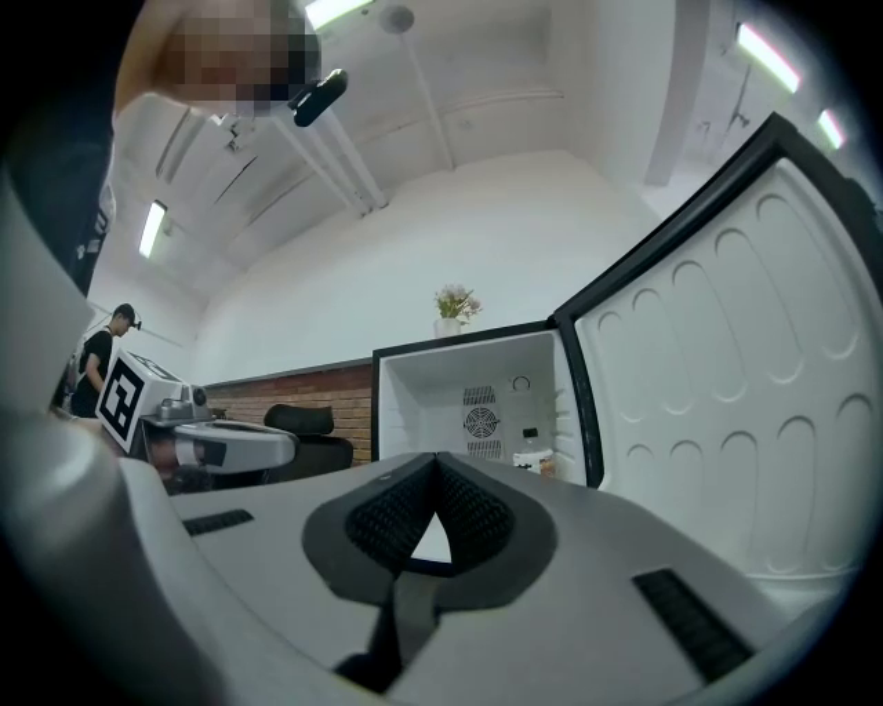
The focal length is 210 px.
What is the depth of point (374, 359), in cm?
47.3
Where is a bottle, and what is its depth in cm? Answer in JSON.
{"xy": [538, 459], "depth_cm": 35.9}
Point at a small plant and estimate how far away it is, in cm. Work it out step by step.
Position in the image: (455, 302)
Edge pixels: (443, 289), (469, 318)
Apparent span = sqrt((469 - 443)**2 + (318 - 289)**2) = 39 px
True span ~ 13.9 cm
Distance from the camera = focal length * true span / apparent span = 210 * 13.9 / 39 = 74.8 cm
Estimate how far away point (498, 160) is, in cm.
143.7
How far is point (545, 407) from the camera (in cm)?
49.4
